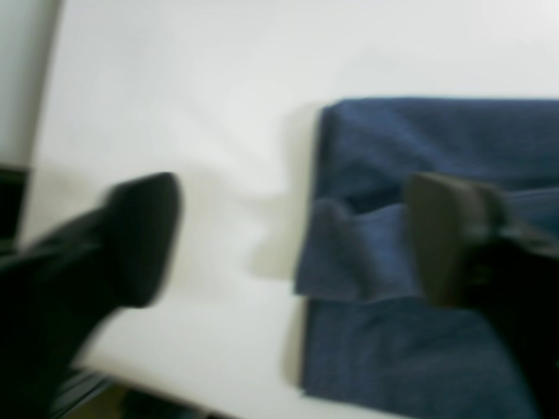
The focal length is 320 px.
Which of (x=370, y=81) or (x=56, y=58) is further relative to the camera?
(x=56, y=58)

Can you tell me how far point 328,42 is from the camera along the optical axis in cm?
20.8

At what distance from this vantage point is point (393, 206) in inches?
7.29

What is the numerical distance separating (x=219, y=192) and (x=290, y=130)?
0.07 m

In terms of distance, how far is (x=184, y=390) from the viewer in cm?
23.4

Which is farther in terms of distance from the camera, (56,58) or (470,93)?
(56,58)

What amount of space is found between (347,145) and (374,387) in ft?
0.49

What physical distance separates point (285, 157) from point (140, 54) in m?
0.15

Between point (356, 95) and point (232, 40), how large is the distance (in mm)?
101

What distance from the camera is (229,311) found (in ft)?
0.74

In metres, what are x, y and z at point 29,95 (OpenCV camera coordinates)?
(-0.288, -0.132, 0.383)

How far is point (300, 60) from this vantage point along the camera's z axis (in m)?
0.21

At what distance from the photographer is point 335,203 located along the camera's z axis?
19.8 cm

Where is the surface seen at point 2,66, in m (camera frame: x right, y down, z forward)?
(-0.305, -0.159, 0.367)

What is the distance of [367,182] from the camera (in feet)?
0.63

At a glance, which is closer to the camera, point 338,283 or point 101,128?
point 338,283

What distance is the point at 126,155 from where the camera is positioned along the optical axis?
26.0 cm

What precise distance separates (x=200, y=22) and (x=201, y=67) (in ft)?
0.11

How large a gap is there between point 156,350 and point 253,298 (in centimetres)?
9.1

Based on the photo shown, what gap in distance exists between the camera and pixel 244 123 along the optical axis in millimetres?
227

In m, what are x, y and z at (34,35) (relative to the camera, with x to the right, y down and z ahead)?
(-0.270, -0.192, 0.366)
